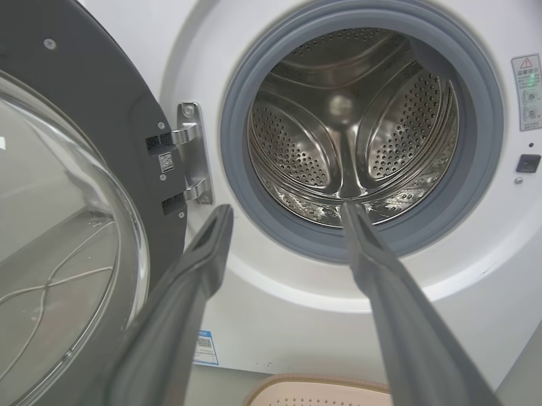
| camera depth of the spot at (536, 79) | 26.1 cm |
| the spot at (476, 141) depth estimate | 30.4 cm |
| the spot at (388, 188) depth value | 72.7 cm |
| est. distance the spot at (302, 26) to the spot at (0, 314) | 38.5 cm |
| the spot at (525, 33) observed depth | 24.4 cm |
